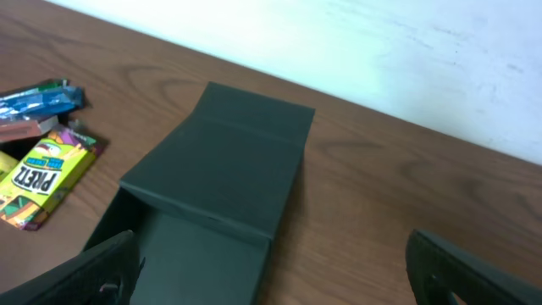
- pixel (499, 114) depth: 40.1 cm
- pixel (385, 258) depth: 36.6 cm
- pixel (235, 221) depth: 31.1 cm
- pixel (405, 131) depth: 45.6 cm
